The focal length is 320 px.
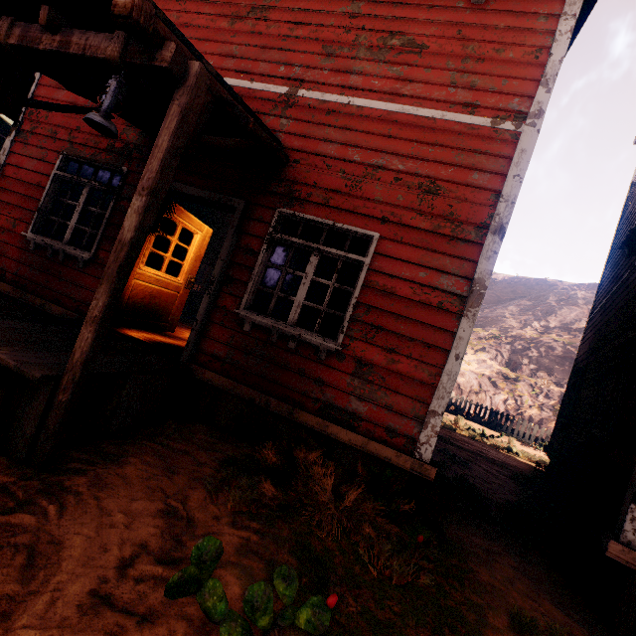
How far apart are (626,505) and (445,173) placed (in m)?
3.82

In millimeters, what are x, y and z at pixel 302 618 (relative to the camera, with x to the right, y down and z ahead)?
(-81, 1574, 1665)

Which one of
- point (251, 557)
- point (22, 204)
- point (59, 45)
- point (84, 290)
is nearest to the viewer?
point (251, 557)

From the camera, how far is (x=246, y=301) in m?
4.18

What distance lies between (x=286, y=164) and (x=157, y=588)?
14.5 feet

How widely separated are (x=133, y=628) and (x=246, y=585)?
626 millimetres

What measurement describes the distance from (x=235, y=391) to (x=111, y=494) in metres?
1.75

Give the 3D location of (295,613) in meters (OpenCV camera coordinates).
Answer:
(-0.12, 1.56, 1.68)

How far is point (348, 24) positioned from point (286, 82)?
3.72ft

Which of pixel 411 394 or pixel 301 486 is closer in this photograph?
pixel 301 486

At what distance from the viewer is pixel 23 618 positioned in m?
1.43

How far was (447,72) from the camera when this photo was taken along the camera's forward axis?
13.1ft

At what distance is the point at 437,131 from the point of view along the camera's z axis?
3.94 meters

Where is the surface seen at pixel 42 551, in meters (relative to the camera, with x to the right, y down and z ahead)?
(-1.56, 1.32, 1.80)

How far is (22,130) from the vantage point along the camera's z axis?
554 centimetres

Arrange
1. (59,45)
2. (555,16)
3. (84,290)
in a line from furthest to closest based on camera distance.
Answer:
(84,290) → (555,16) → (59,45)

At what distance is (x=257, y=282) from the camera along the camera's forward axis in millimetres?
4242

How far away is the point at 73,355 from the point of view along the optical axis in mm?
2430

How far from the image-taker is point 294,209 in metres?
4.21

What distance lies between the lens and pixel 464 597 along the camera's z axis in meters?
2.58

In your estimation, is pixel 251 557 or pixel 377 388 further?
pixel 377 388

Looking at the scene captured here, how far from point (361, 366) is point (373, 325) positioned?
0.51m

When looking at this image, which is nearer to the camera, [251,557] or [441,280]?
[251,557]
